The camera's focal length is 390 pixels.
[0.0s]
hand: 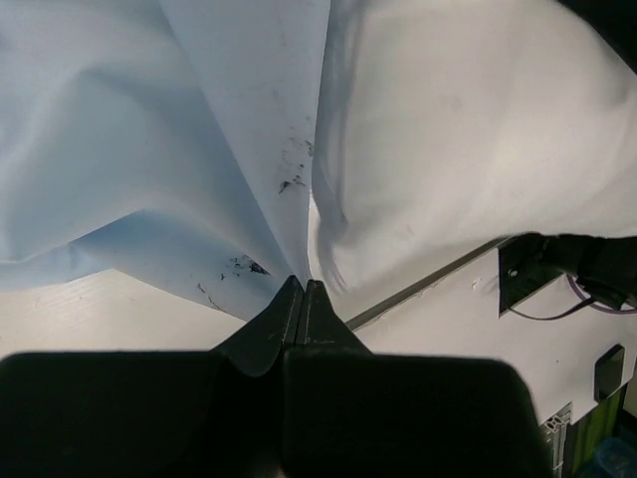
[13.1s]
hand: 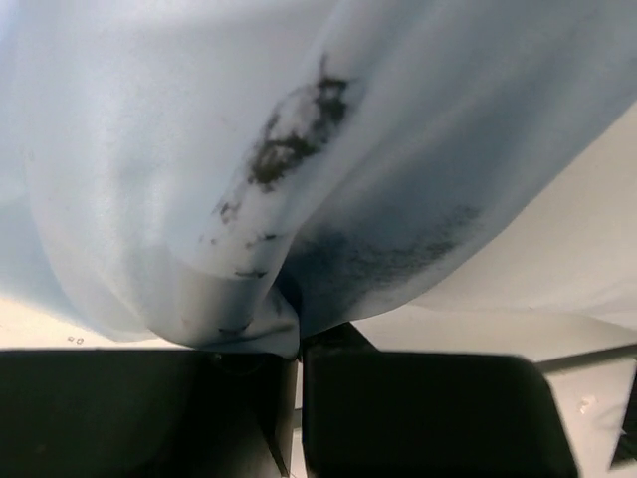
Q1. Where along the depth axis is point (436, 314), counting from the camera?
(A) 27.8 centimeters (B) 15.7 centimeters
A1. (A)

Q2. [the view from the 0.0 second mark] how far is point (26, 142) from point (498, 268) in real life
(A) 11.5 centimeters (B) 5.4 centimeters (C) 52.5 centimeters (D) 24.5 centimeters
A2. (C)

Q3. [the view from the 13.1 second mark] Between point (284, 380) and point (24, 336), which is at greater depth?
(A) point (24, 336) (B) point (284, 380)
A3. (A)

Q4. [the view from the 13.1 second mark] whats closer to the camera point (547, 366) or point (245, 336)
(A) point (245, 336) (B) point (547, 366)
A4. (A)

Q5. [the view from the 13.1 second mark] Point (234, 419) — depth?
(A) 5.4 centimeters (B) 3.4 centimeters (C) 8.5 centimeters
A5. (A)

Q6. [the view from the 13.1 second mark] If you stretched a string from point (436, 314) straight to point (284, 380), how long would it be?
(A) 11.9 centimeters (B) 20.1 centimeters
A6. (B)

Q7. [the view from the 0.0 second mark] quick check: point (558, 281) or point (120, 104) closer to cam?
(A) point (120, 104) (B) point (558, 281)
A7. (A)

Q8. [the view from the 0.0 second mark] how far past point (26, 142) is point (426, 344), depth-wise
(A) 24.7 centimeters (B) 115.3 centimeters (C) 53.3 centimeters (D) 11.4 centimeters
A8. (A)

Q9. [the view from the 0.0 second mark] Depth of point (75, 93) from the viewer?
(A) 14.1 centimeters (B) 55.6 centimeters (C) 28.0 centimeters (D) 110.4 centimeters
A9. (C)

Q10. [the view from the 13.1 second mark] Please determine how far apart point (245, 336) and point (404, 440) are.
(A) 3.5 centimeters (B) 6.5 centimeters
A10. (B)

